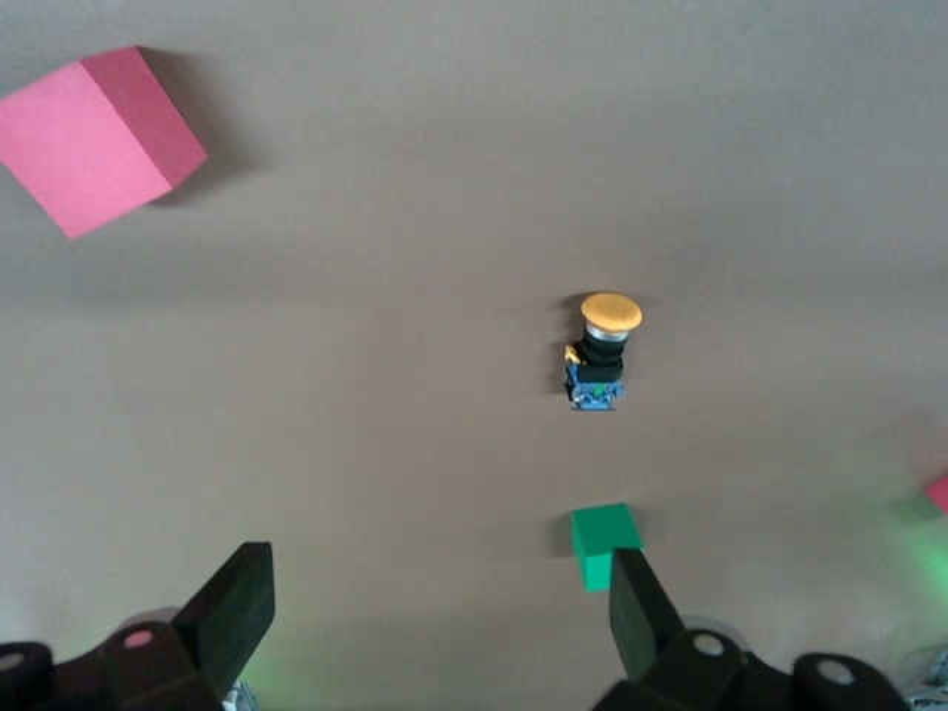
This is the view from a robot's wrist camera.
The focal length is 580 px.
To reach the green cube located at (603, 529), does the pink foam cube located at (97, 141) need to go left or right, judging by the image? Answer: right
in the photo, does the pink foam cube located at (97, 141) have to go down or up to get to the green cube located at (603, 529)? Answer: down
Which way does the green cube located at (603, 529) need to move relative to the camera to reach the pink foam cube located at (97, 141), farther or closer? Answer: closer
